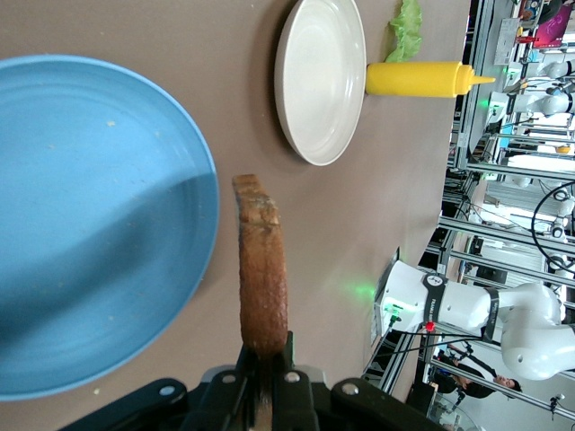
the spot at pixel column 301, row 83 distance to camera: 39.1 cm
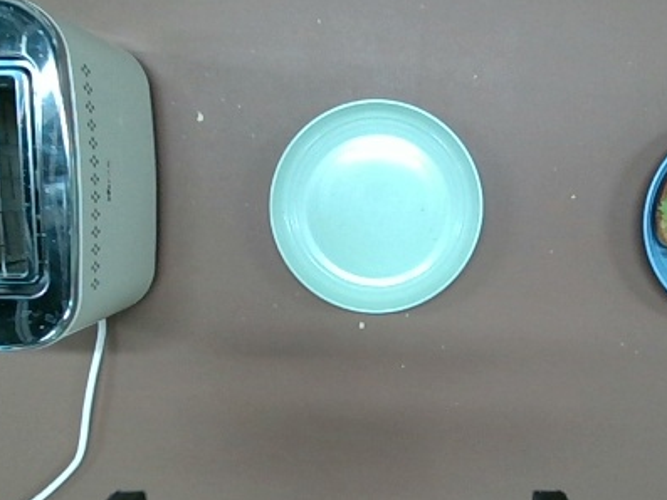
the spot at pixel column 31, row 66 distance to camera: 45.9 cm
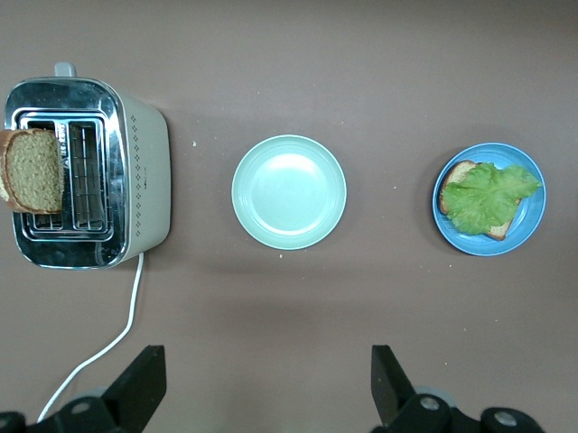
the spot at pixel column 509, row 157 distance to camera: 60.9 cm
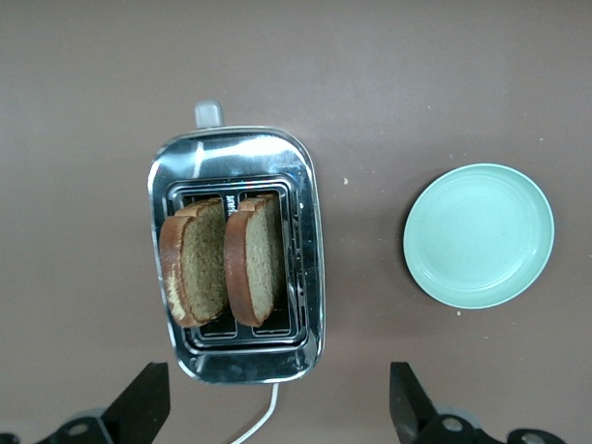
the spot at pixel column 449, row 54 distance to camera: 47.6 cm
